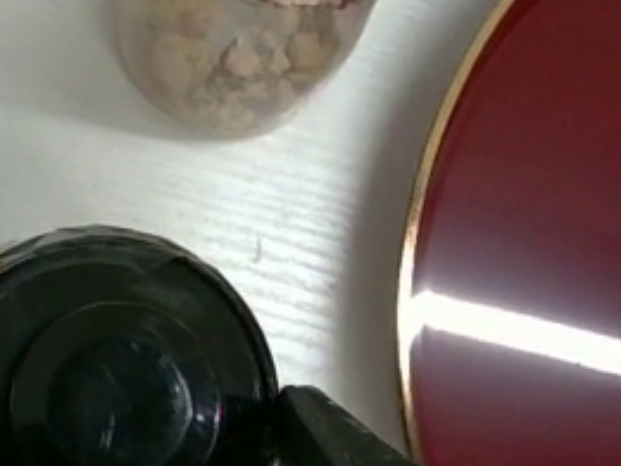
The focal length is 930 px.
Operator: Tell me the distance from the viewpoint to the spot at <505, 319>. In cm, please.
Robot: Its depth is about 27.1 centimetres.
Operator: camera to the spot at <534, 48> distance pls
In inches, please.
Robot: The depth is 11.3 inches.
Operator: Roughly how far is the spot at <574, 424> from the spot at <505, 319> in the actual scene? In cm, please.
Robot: Estimated: 3.5 centimetres.
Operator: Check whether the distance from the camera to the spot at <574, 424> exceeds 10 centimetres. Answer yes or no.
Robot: Yes.
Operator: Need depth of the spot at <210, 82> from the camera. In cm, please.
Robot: The depth is 23.0 centimetres.
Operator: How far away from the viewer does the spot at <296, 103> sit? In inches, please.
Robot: It's roughly 9.8 inches from the lens.
